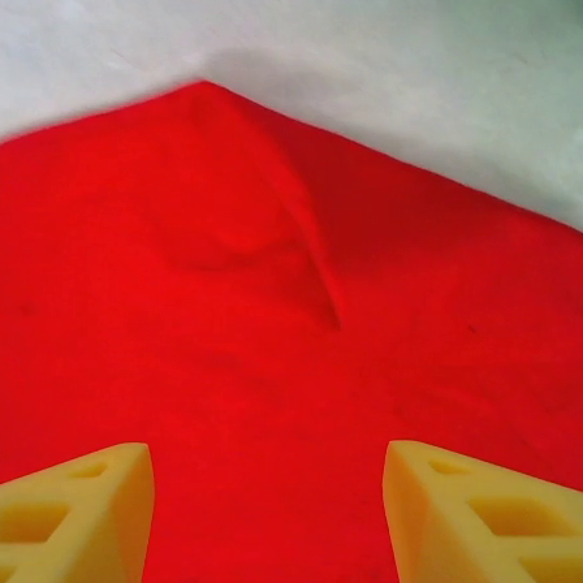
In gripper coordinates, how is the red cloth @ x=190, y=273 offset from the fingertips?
Left: 3.3cm / down: 2.9cm / forward: 14.2cm.
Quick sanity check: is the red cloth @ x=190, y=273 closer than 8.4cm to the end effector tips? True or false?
False.
